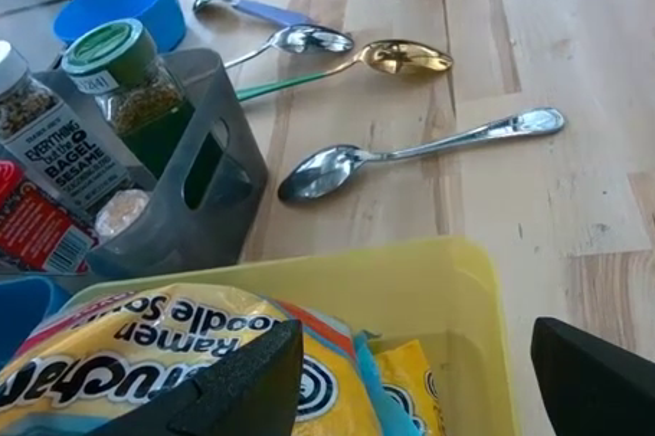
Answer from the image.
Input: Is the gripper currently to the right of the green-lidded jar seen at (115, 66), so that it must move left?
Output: yes
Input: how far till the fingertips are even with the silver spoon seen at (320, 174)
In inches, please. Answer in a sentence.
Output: Depth-wise, along the approach, the silver spoon seen at (320, 174) lies in front of the fingers by 7.7 in.
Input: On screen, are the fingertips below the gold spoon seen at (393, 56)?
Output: Yes.
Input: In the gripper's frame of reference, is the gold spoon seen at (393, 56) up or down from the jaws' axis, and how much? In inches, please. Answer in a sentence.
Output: The gripper's vertical error to the gold spoon seen at (393, 56), expressed in its own frame, is 3.0 in up.
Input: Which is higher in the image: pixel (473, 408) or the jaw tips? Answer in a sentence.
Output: In the image, the jaw tips appear higher than pixel (473, 408).
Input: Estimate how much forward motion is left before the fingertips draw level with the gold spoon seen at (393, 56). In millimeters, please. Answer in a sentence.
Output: The fingertips would draw even with the gold spoon seen at (393, 56) after a forward move of 265 mm.
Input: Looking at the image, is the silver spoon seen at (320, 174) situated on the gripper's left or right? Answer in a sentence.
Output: Compared with the jaws, the silver spoon seen at (320, 174) is off to the left.
